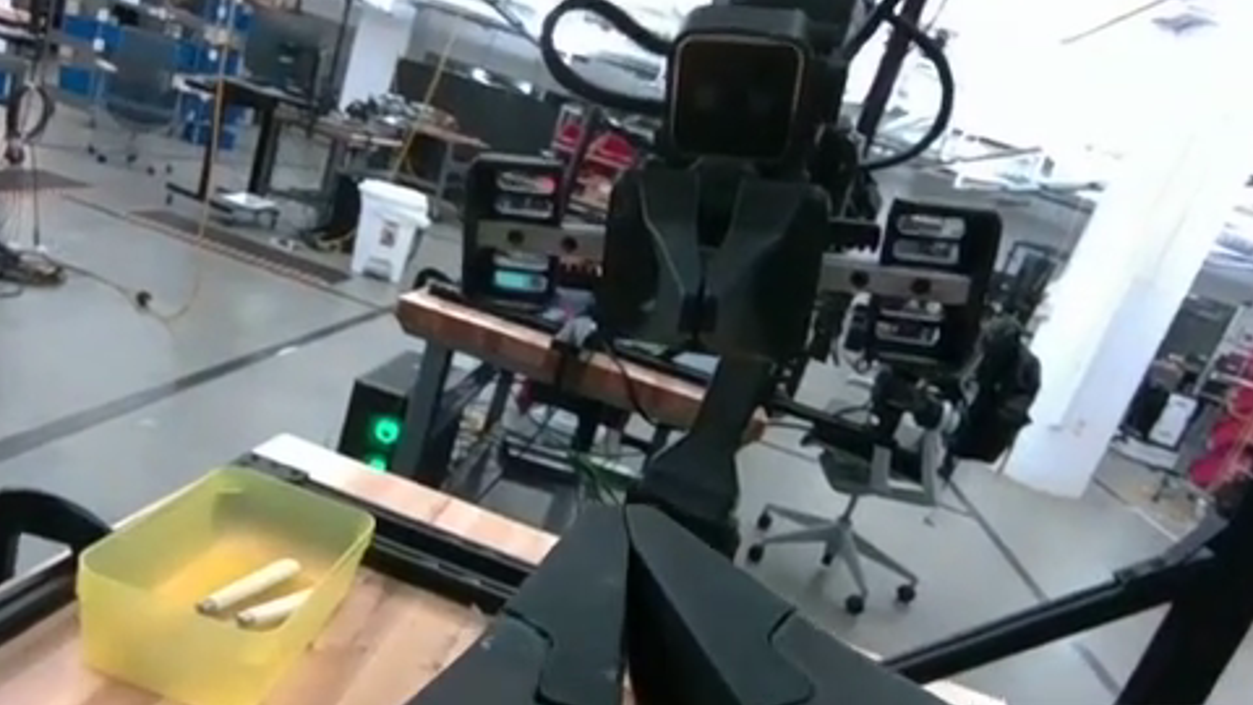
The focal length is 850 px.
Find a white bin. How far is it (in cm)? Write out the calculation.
Location: (395, 218)
Endpoints: (386, 276), (397, 186)
Apparent span = √((397 - 386)² + (276 - 186)²) = 91 px
Real span ≈ 57.4 cm
Depth = focal length · real span / apparent span = 850 · 57.4 / 91 = 536.2 cm
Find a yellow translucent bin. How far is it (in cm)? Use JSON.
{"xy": [244, 520], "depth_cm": 66.3}
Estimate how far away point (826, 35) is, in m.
0.319
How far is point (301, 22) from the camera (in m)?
5.243
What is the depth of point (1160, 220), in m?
4.394
